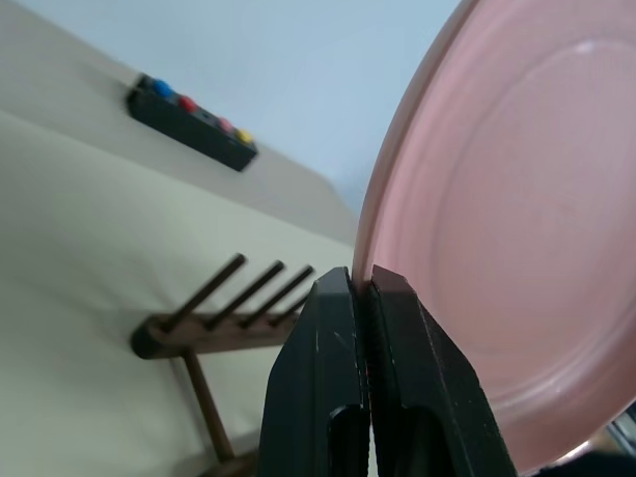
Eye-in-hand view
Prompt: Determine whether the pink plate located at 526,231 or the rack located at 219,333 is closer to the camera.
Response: the pink plate

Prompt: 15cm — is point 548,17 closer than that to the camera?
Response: yes

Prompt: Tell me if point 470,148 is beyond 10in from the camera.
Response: no

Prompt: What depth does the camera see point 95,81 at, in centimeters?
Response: 43.7cm

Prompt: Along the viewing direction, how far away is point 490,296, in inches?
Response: 5.7in

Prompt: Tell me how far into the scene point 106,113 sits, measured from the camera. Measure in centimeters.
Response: 41.2cm

